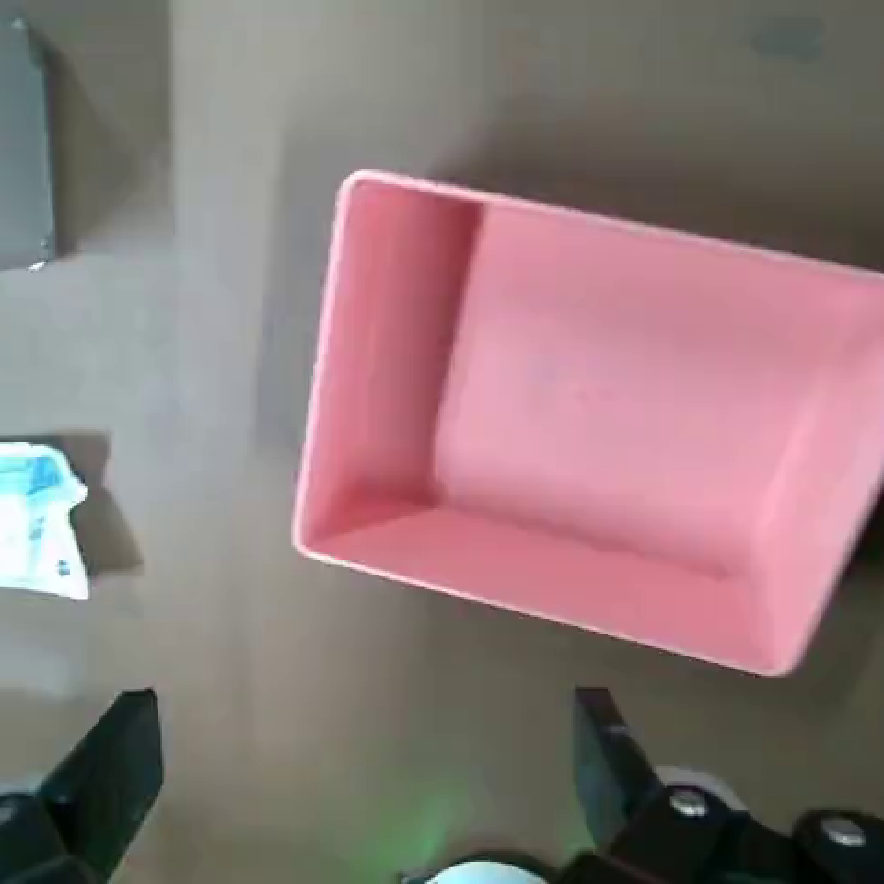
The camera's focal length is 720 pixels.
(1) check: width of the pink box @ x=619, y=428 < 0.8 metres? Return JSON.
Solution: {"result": true}
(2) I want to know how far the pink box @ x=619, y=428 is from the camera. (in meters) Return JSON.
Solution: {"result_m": 0.499}
